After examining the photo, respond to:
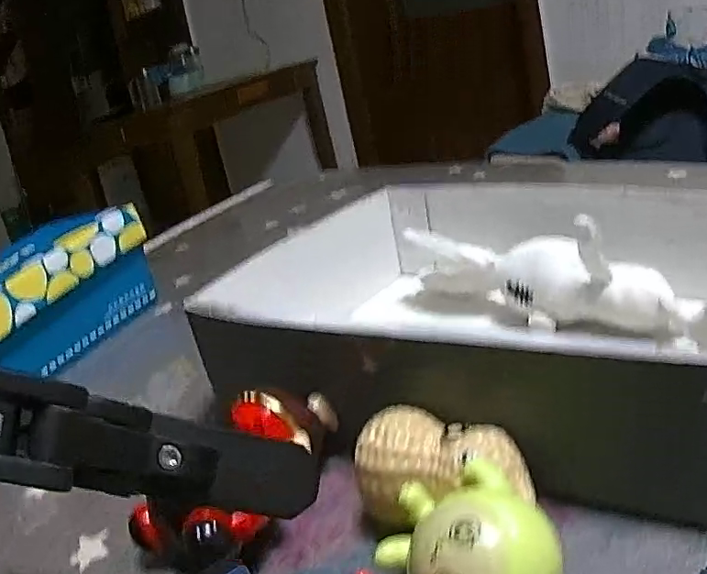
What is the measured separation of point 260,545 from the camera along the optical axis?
27.6 centimetres

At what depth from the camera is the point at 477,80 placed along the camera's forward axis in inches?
97.26

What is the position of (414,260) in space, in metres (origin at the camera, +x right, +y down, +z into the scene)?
(0.043, -0.019, 0.487)

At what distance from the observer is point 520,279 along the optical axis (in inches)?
14.41

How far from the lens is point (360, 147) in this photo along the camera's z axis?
2.742 metres

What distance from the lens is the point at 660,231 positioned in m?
0.365

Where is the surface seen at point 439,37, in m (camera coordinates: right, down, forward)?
(0.296, -0.969, 2.491)

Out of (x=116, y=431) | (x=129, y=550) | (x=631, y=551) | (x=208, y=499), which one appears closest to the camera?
(x=116, y=431)

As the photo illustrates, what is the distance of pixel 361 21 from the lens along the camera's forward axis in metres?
2.548

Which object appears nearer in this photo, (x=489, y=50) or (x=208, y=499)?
(x=208, y=499)

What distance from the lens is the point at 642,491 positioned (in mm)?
222

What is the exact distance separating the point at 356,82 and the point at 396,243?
2.263 m

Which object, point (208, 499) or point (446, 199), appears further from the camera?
point (446, 199)

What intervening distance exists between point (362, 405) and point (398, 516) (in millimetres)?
60

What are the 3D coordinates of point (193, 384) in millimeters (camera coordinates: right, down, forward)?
(-107, 61, 439)

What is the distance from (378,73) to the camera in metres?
2.649

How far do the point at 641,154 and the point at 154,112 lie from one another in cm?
165.1

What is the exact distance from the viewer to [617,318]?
33.8cm

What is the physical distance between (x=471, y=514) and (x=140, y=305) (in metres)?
0.471

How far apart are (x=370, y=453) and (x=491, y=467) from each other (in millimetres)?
51

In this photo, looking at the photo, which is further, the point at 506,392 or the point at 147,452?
the point at 506,392

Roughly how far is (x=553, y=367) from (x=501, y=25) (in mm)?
2360

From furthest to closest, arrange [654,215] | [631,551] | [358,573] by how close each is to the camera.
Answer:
[654,215], [358,573], [631,551]
